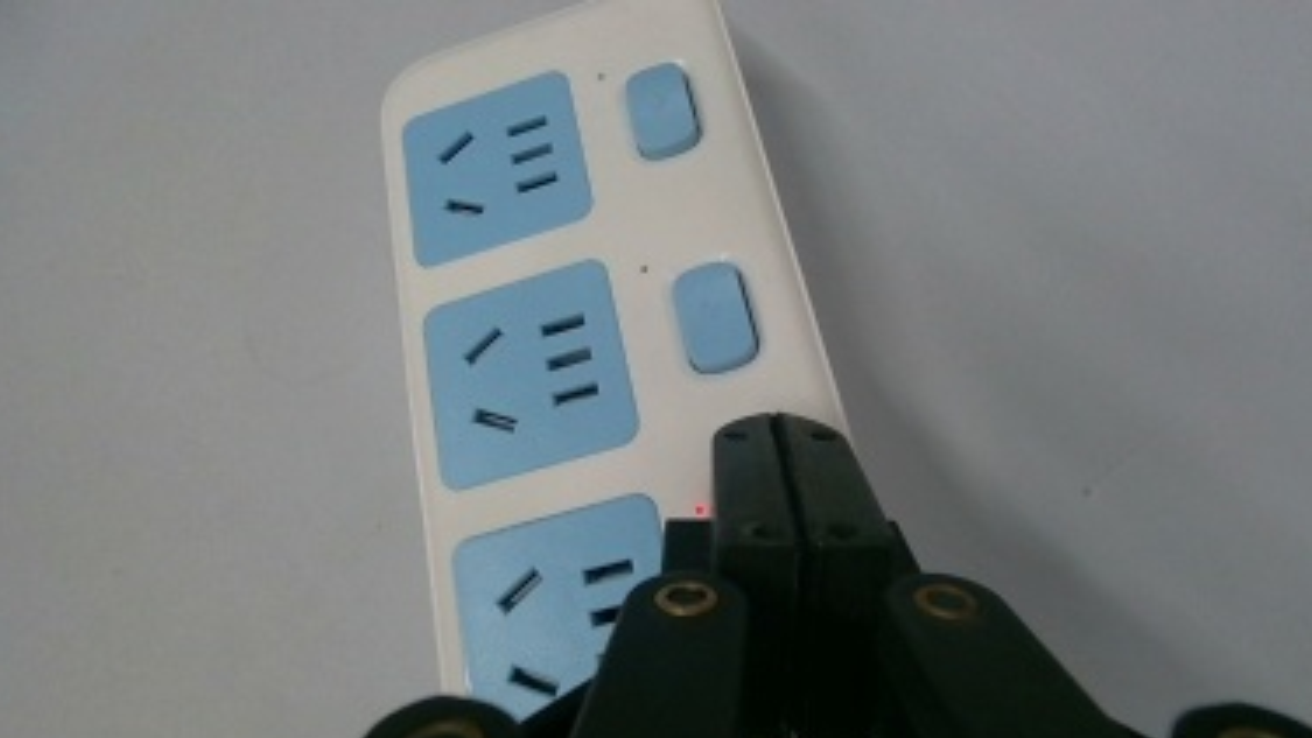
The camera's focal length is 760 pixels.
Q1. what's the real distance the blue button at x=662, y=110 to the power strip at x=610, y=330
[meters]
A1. 0.042

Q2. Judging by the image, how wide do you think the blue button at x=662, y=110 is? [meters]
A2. 0.011

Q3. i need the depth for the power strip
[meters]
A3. 0.125

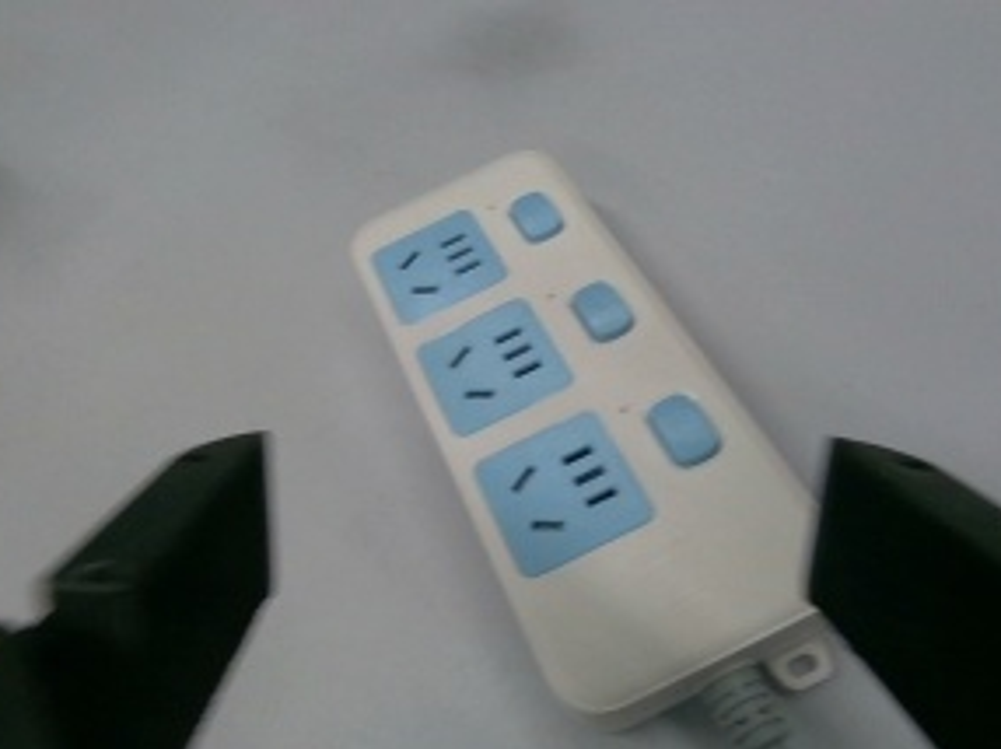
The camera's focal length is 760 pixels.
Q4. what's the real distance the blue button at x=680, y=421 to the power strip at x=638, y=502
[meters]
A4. 0.023

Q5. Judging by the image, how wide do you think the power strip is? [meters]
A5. 0.069

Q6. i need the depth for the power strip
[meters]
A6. 0.176

